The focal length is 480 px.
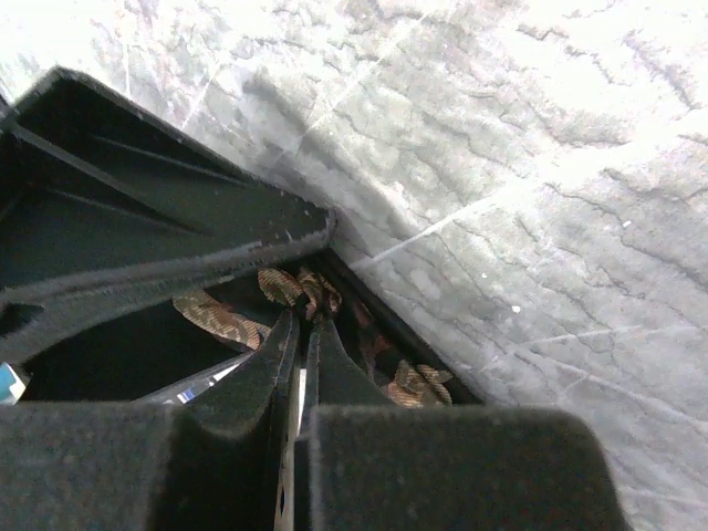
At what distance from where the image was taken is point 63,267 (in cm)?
10.4

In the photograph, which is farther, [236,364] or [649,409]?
[236,364]

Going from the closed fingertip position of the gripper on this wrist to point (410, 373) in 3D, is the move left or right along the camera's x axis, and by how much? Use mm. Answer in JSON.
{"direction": "right", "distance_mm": 31}

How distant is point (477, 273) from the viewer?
0.116m

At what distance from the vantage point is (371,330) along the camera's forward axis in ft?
0.483

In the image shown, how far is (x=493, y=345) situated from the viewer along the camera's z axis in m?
0.123

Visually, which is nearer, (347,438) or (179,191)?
(347,438)

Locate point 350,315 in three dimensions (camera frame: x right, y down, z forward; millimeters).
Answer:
(-1, 16, 149)

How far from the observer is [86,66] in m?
0.223

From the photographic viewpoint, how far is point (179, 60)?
6.42 inches

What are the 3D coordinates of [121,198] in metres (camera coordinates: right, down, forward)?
(-0.057, -0.016, 0.114)

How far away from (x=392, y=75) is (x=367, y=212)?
0.038m

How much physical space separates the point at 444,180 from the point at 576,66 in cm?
3.6

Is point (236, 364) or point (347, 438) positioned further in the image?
point (236, 364)

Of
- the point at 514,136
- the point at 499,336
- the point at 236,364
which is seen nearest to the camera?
the point at 514,136

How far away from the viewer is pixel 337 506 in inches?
1.15

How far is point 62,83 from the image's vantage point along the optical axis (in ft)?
0.375

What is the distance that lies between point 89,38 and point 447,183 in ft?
0.625

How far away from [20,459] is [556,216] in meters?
0.093

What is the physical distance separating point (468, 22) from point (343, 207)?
62mm

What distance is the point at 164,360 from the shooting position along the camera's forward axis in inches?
6.03

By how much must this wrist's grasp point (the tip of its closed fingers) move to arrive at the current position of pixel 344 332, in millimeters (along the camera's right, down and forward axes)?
(11, 3, 1)

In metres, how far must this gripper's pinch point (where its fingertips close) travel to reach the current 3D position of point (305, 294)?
0.009

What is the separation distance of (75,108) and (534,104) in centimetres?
11.1

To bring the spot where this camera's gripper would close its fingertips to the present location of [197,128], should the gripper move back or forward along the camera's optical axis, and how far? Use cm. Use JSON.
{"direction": "forward", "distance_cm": 2.7}

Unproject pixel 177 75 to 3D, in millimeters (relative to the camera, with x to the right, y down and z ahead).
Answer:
(-64, -68, 169)

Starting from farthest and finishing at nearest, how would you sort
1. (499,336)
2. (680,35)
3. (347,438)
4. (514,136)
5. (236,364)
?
1. (236,364)
2. (499,336)
3. (514,136)
4. (680,35)
5. (347,438)
